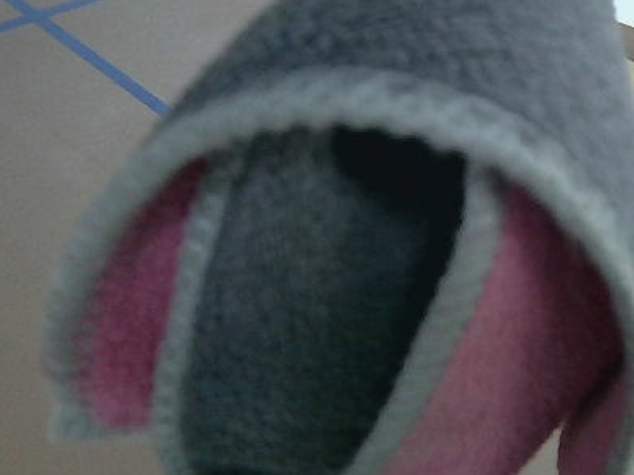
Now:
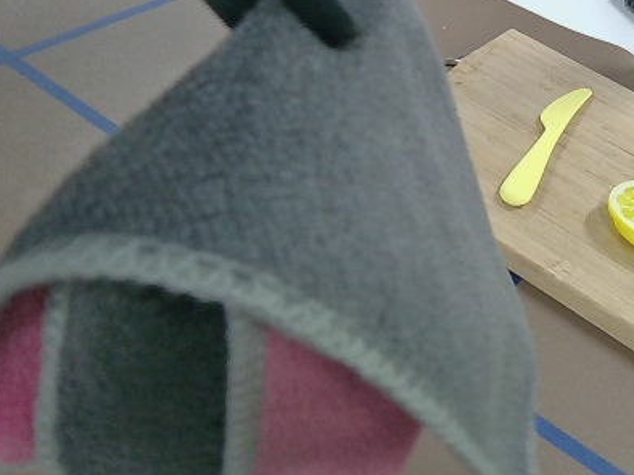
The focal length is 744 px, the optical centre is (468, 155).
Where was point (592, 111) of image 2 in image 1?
hidden
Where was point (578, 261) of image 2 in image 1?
hidden
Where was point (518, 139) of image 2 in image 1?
hidden
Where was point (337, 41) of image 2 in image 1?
moved
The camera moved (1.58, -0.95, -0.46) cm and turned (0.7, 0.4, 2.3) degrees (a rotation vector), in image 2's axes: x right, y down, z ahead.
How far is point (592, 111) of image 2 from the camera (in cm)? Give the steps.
Same point in image 1: hidden, so can't triangulate
Depth ~ 60.2 cm
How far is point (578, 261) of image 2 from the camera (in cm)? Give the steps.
Same point in image 1: hidden, so can't triangulate
Depth ~ 46.8 cm
